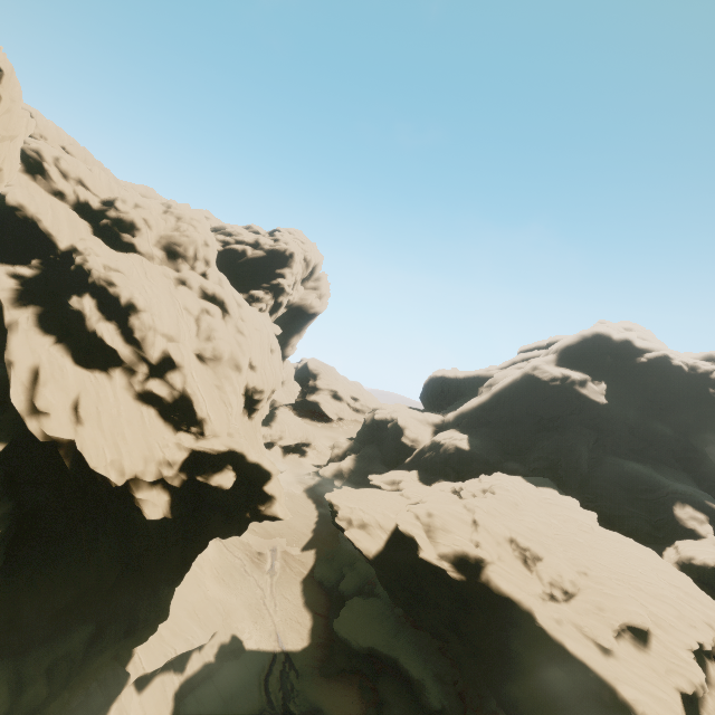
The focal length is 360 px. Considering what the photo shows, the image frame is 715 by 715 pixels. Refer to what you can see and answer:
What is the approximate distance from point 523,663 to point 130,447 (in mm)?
33857

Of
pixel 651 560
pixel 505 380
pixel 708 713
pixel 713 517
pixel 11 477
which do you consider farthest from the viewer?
pixel 505 380

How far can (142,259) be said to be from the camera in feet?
123

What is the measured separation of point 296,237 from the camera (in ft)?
219

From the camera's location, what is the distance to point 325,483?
7038 cm

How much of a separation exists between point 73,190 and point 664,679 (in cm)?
6699

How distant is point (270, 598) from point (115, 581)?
26.4 m

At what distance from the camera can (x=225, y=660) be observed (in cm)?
3581

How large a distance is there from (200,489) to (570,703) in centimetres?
3071

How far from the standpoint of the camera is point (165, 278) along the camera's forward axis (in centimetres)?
3800

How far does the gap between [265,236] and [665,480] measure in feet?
236

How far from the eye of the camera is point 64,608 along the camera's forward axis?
22.3m

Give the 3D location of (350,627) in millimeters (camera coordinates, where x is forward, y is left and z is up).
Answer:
(38250, 777, -28867)

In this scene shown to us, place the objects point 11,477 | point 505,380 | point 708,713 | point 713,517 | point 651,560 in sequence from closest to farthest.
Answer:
1. point 11,477
2. point 708,713
3. point 651,560
4. point 713,517
5. point 505,380

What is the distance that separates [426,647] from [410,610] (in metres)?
5.22

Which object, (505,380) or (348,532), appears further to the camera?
(505,380)

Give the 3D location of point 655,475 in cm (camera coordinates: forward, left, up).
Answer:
(5259, -4380, -1734)

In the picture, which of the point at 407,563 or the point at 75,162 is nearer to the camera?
the point at 407,563

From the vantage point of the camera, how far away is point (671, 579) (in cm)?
3503

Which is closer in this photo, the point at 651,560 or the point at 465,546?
the point at 465,546

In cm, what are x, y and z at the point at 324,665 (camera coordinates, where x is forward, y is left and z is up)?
(3875, 357, -3336)

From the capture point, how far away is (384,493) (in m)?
48.2

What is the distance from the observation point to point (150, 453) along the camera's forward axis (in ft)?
86.7
